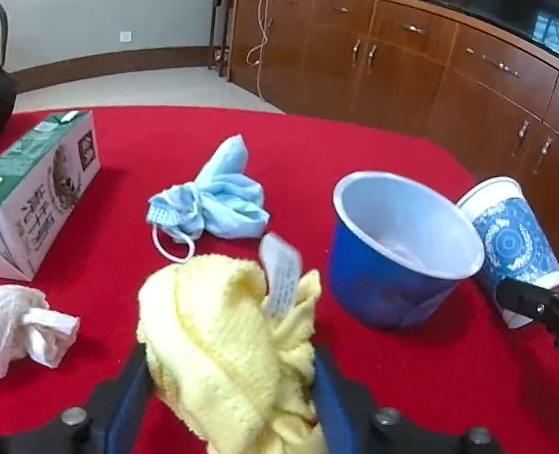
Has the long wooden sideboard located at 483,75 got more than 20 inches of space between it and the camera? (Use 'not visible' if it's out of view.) Yes.
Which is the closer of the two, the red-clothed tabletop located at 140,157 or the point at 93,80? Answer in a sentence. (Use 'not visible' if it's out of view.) The nearer one is the red-clothed tabletop located at 140,157.
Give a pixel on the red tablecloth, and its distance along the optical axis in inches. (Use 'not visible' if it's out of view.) 348,157, 12.8 inches
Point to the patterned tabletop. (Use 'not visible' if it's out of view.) not visible
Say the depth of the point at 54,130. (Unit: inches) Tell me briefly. Looks like 7.1 inches.
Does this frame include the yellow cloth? Yes.
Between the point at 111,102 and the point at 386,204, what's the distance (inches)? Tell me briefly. About 74.6 inches, straight-line.
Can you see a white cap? No.
